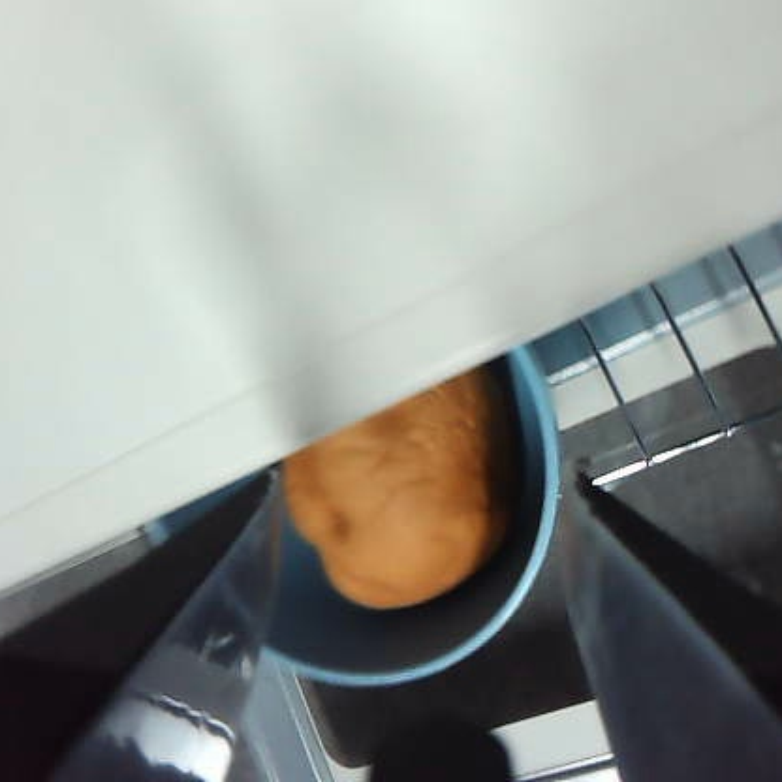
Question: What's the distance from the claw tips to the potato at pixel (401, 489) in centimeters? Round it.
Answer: 8 centimetres

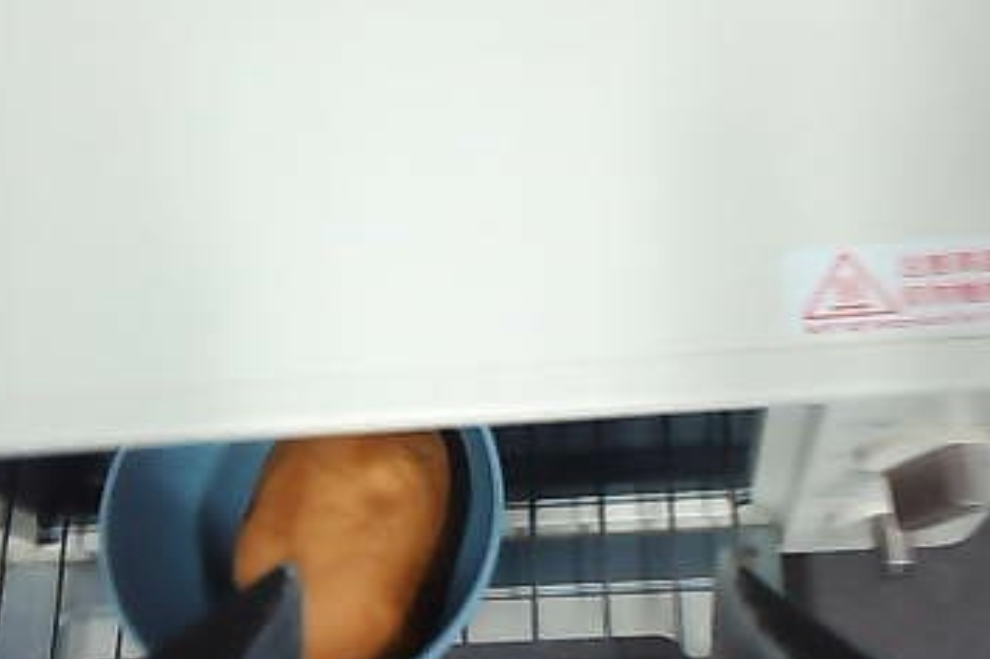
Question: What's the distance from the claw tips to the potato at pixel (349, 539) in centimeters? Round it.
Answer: 23 centimetres

